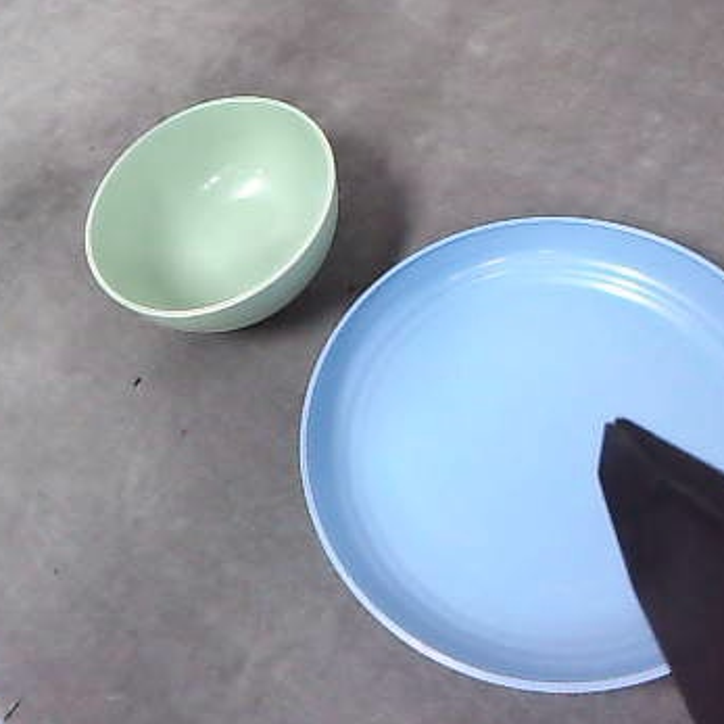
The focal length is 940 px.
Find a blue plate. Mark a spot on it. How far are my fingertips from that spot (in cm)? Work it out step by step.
Where the fingertips would meet: at (262, 452), depth ≈ 12.3 cm
Blue plate: at (468, 387), depth ≈ 41.5 cm
Forward = object depth - fingertip depth = 41.5 - 12.3 = 29.2 cm
Right of the fingertips ≈ 9.3 cm
Down from the fingertips ≈ 4.1 cm
Total distance = √(forward² + right² + down²) = √(29.2² + 9.3² + 4.1²) = 30.9 cm
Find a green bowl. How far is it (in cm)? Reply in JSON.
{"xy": [211, 218], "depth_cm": 53.0}
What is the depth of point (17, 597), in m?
0.44
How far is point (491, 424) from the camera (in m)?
0.40
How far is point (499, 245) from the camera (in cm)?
43.7
